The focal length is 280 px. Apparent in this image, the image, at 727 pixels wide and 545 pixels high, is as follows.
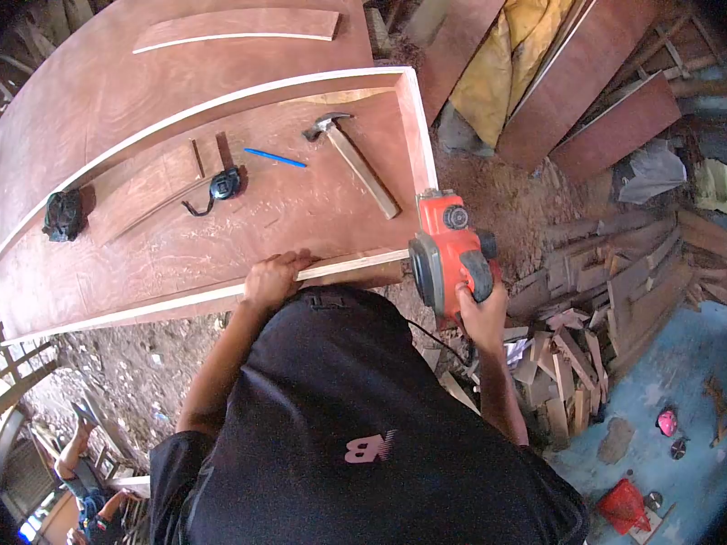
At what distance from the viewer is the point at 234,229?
0.552 m

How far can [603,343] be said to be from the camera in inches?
55.22

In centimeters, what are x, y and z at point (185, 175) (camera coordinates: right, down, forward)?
(-35.8, -19.7, 45.2)

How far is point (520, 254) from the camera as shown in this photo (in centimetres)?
169.5

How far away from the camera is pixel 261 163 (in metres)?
0.524

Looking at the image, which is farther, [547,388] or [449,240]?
[547,388]

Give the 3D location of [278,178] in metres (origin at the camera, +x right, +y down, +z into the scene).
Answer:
(-0.177, -0.194, 0.538)

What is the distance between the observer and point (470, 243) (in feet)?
1.429

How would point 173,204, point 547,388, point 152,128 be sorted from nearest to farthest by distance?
point 152,128 → point 173,204 → point 547,388

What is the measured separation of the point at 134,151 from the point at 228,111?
0.257m

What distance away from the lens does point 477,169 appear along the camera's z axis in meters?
1.470

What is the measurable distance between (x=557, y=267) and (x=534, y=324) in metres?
0.476

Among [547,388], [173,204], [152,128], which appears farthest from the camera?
[547,388]

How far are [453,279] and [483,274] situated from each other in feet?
0.227

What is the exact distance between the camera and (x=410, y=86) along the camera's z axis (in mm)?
447

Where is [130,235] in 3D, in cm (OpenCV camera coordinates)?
(-57.7, -9.5, 50.7)

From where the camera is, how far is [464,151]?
4.608 ft

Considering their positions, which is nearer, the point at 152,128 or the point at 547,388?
the point at 152,128

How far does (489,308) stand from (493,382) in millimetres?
120

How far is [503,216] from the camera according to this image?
162.6cm

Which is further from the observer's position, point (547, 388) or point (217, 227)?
point (547, 388)

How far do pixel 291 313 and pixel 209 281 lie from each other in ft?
0.980

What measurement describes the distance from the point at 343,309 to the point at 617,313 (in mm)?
2135
